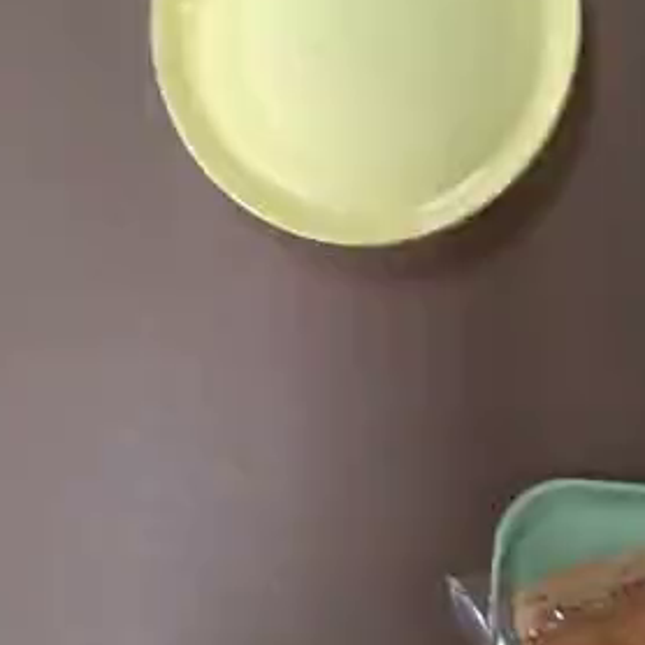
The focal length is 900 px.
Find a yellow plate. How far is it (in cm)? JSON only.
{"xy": [365, 10], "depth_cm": 40.1}
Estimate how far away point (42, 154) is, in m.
0.429
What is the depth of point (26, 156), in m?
0.430
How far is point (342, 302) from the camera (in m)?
0.426
